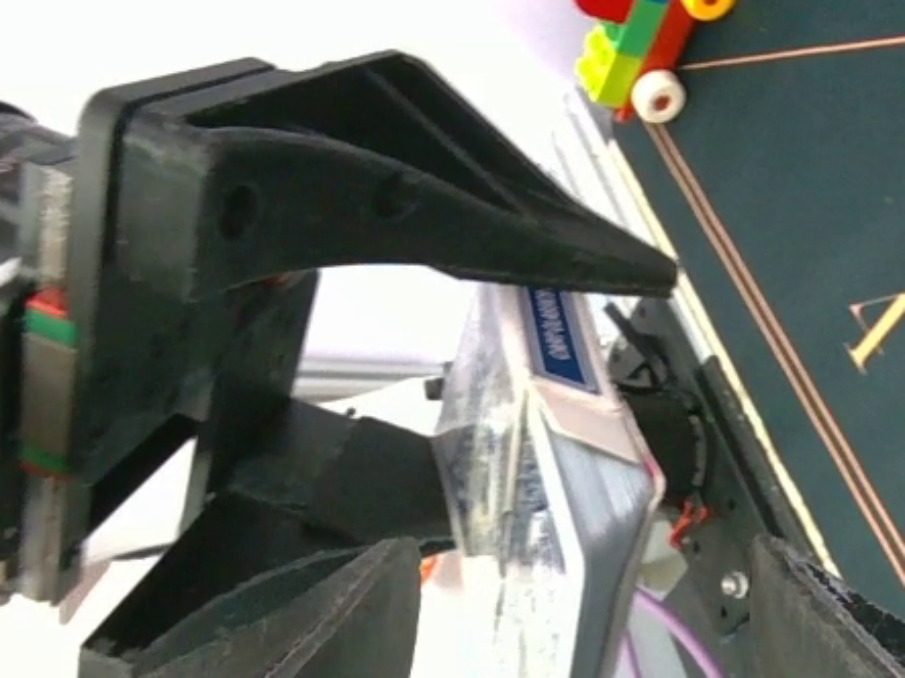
Prompt: How far do I need to slide sideways to line up with the yellow disc near 699,3? Round it.
Response: 6 cm right

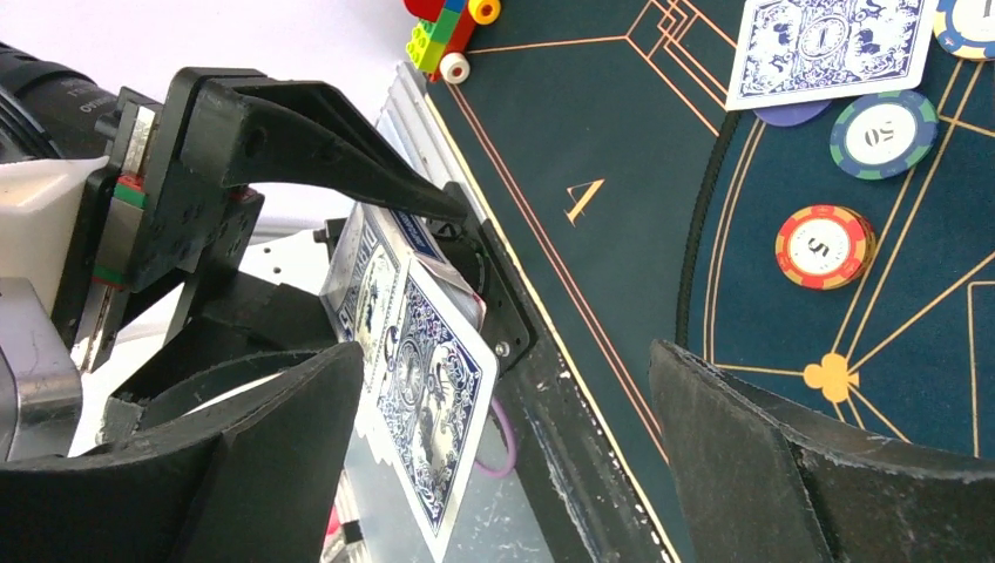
Prompt: How far do I need to slide sideways to line up with the card near 827,49? Round it.
Response: 16 cm right

